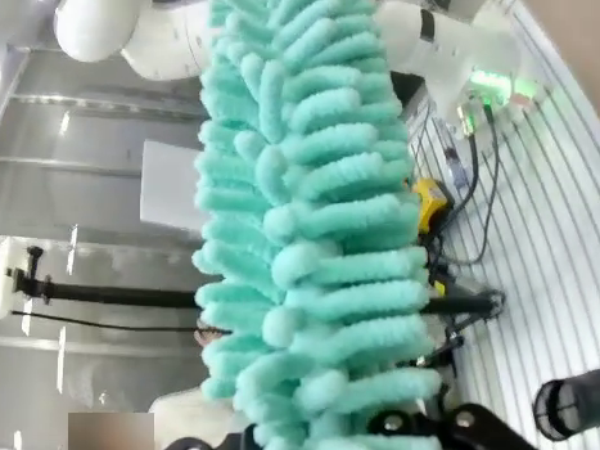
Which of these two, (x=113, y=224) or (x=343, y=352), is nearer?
(x=343, y=352)

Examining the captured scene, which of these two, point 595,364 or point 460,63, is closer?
point 595,364

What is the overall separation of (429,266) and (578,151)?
1.278ft

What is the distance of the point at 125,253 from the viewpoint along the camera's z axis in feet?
8.62

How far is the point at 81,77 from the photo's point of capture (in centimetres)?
306.4

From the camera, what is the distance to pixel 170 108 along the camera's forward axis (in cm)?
323.2

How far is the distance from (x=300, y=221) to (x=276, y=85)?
0.04 metres

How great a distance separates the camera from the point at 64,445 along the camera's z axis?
6.480 feet

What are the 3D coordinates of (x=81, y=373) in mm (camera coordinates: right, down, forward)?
(-1185, 798, 2224)

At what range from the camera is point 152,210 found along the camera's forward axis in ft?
2.28

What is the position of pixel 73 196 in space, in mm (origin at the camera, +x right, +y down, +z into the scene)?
(-1421, -186, 2667)

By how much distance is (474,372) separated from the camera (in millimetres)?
752

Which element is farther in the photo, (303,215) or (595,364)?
(595,364)

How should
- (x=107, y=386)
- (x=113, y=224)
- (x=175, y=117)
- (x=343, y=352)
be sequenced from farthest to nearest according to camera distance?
(x=175, y=117), (x=113, y=224), (x=107, y=386), (x=343, y=352)

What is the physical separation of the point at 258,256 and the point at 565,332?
0.61 meters

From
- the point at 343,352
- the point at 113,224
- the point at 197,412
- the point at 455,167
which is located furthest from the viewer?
the point at 113,224

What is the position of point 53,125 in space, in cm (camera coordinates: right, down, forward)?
(-169.4, -68.9, 281.9)

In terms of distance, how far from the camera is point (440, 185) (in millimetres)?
890

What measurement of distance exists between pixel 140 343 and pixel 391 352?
2.58 meters

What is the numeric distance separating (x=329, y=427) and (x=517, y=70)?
74.6 centimetres

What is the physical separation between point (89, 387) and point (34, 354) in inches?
14.43

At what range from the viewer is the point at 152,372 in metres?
2.37

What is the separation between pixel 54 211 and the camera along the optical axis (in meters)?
2.58
